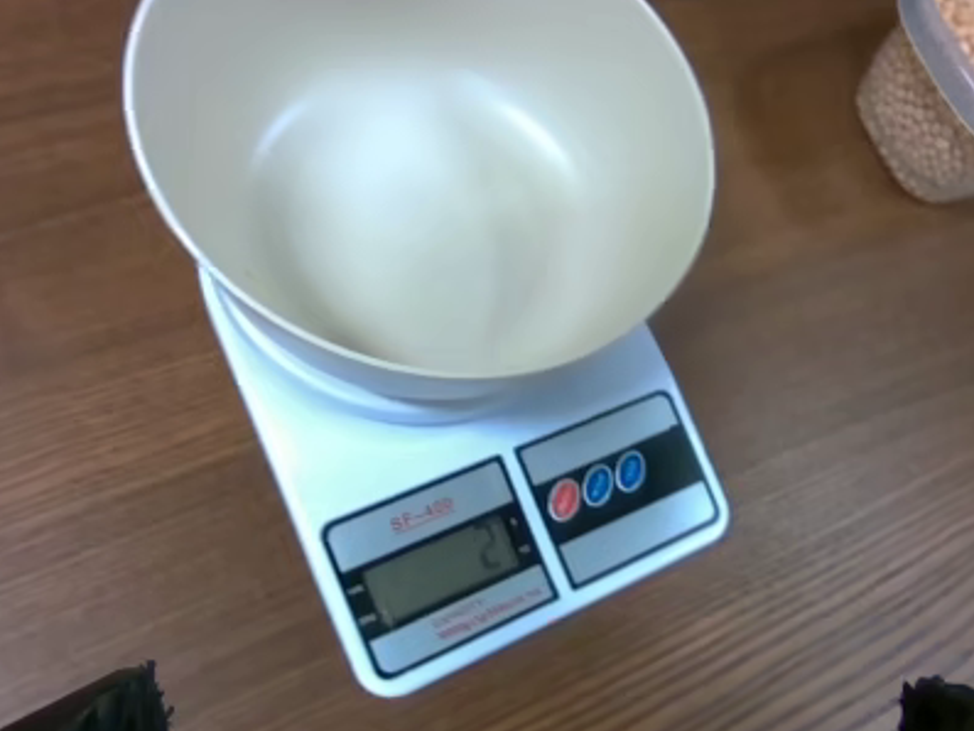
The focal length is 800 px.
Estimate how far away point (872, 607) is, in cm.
33.1
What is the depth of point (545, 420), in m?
0.293
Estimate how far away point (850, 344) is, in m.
0.368
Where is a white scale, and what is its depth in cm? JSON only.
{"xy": [484, 518], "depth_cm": 27.9}
